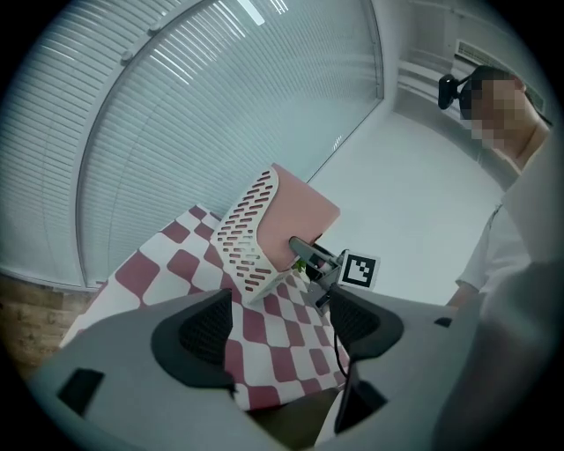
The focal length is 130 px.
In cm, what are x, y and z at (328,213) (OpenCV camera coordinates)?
(10.4, -2.8, 29.0)

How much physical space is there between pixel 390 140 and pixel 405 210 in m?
0.655

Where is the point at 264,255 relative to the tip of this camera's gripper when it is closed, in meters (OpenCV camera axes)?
(-0.049, 0.016, 0.204)

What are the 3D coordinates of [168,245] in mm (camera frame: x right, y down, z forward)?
(-283, 48, 272)

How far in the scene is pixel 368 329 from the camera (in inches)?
1.79

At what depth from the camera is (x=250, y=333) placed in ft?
0.794

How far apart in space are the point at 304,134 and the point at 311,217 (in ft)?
2.037

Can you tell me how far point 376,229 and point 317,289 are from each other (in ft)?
2.489

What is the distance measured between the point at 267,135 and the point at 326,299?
2.210ft

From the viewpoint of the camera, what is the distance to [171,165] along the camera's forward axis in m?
0.385

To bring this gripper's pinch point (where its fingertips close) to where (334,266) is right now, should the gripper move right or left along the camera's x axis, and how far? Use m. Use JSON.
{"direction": "right", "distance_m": 0.096}

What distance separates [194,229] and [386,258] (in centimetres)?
102.3

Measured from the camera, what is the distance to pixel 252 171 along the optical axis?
637mm

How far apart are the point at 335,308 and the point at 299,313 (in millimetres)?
421

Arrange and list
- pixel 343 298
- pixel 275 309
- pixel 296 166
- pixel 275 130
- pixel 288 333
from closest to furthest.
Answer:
pixel 343 298
pixel 288 333
pixel 275 309
pixel 275 130
pixel 296 166

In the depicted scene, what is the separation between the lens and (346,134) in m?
0.852

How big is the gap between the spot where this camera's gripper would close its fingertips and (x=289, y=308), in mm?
371

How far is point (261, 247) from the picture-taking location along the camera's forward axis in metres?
0.326

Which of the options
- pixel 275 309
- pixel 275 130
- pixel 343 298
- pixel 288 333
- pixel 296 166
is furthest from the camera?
pixel 296 166

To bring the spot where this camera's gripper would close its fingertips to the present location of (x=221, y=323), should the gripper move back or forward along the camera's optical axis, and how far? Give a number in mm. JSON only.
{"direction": "back", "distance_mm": 43}

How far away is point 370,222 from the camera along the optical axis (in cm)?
79.7

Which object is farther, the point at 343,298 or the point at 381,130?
the point at 381,130

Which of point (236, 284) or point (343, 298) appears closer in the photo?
point (343, 298)

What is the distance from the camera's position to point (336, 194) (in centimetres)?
90.9

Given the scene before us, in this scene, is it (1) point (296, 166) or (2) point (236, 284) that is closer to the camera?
(2) point (236, 284)

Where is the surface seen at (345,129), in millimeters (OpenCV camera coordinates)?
(467, -723, 803)

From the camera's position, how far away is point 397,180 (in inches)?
30.49
